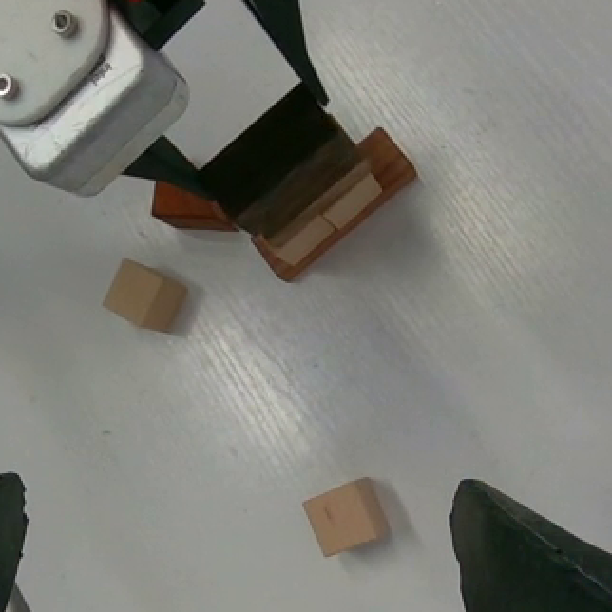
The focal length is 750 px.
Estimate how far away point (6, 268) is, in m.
0.481
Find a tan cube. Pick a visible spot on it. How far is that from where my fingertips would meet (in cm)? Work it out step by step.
Where the fingertips would meet: pixel (235, 494), depth ~ 14.9 cm
Tan cube: pixel (143, 295), depth ~ 41.0 cm
Forward = object depth - fingertip depth = 41.0 - 14.9 = 26.1 cm
Right of the fingertips ~ -6.0 cm
Down from the fingertips ~ -7.6 cm
Total distance = sqrt(forward**2 + right**2 + down**2) = sqrt(26.1**2 + (-6.0)**2 + (-7.6)**2) = 27.8 cm
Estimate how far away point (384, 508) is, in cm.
38.9
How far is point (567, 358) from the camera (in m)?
0.360
